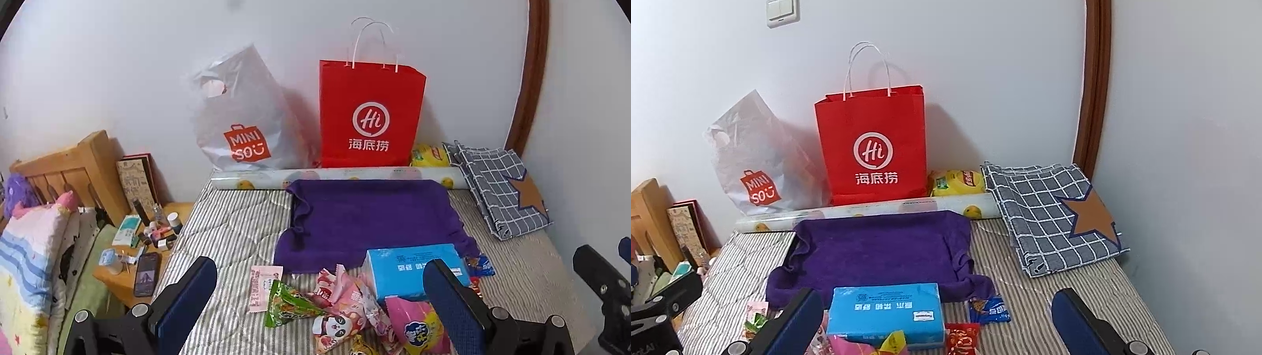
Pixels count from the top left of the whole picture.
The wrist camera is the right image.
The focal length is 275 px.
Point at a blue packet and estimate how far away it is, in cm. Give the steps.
Position in the image: (990, 309)
Endpoints: (968, 312), (1006, 308)
Apparent size = √((1006 − 968)² + (312 − 308)²) = 38 px
Real size ≈ 5.7 cm
Depth = focal length × real size ÷ apparent size = 275 × 5.7 ÷ 38 = 41.2 cm
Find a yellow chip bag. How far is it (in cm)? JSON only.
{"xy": [959, 182], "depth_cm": 67.2}
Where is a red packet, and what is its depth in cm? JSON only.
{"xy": [963, 345], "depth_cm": 33.9}
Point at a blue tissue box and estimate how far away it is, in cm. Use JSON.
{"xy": [886, 314], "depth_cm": 34.0}
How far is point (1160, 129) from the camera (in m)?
0.424
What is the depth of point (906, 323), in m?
0.332
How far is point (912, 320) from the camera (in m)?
0.335
